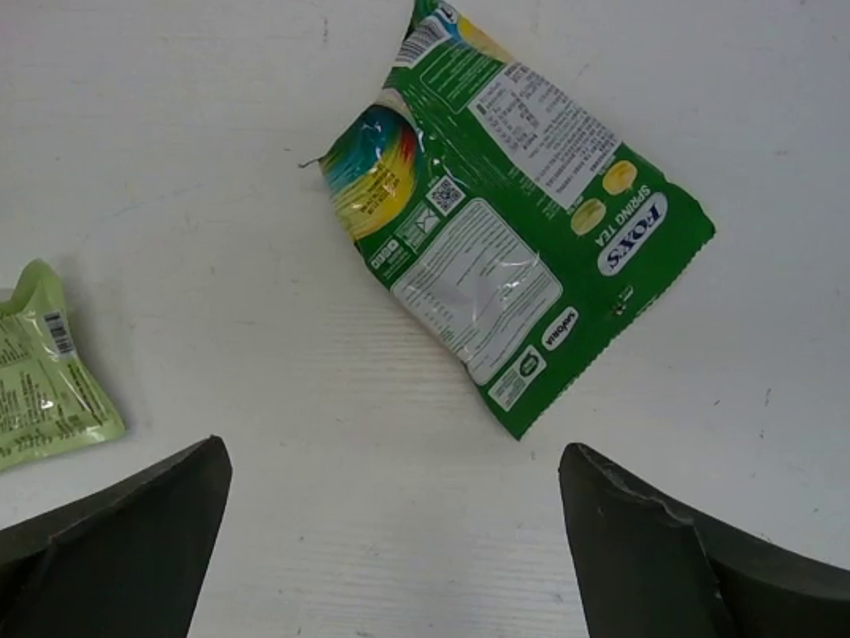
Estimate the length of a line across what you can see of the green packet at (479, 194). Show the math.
True size ≈ 14.6 cm
Endpoints: (379, 95), (619, 332)
Size in the image = √((619 - 379)² + (332 - 95)²) = 337 px
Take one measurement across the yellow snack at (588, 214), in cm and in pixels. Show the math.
True size ≈ 1.7 cm
Endpoints: (574, 229), (602, 201)
Size in the image = √((602 - 574)² + (229 - 201)²) = 40 px
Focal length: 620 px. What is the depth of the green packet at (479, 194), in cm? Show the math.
Distance from the camera = focal length × true size / size in the image = 620 × 14.6 / 337 = 26.9 cm
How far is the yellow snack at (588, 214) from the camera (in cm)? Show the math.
Distance from the camera = focal length × true size / size in the image = 620 × 1.7 / 40 = 26.4 cm
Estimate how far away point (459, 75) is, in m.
0.25
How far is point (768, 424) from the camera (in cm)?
28.5
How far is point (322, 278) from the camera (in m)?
0.30
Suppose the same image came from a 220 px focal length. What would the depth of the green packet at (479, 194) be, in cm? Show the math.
Distance from the camera = focal length × true size / size in the image = 220 × 14.6 / 337 = 9.5 cm
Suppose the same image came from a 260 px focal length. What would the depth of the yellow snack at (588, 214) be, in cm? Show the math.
Distance from the camera = focal length × true size / size in the image = 260 × 1.7 / 40 = 11.1 cm
